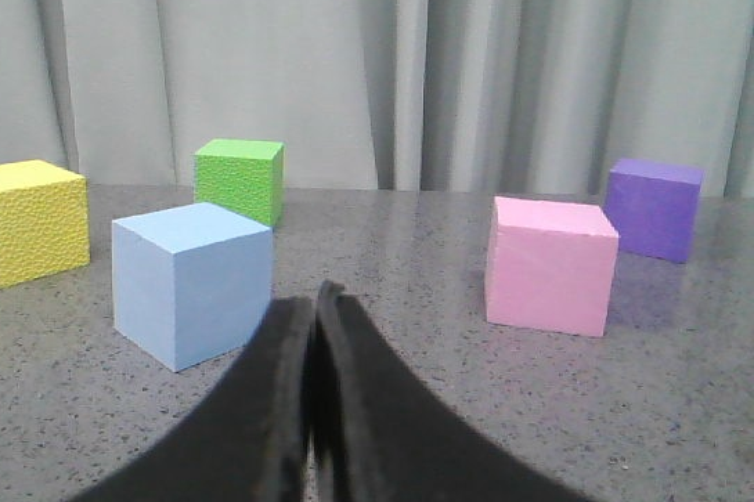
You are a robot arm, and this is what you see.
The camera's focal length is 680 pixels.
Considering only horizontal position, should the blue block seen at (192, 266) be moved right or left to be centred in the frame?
Right.

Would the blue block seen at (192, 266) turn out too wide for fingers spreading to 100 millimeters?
No.

